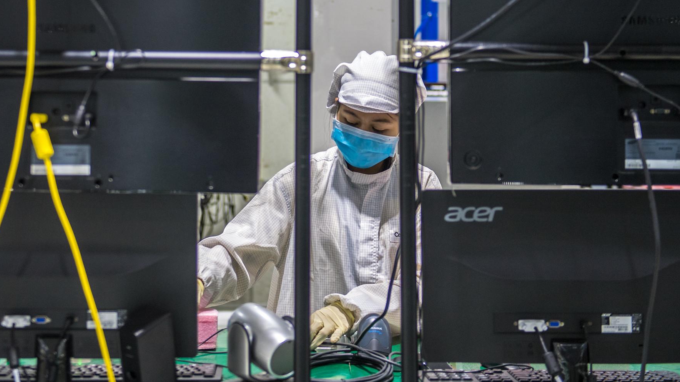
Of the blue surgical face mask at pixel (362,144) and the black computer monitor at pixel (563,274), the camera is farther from the blue surgical face mask.
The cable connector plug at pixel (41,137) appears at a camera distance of 124.1 centimetres.
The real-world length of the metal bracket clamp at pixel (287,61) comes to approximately 8.1 centimetres.
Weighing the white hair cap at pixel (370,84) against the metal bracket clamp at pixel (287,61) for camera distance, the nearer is the metal bracket clamp.
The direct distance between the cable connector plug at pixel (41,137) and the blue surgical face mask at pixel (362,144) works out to 104.1 centimetres.
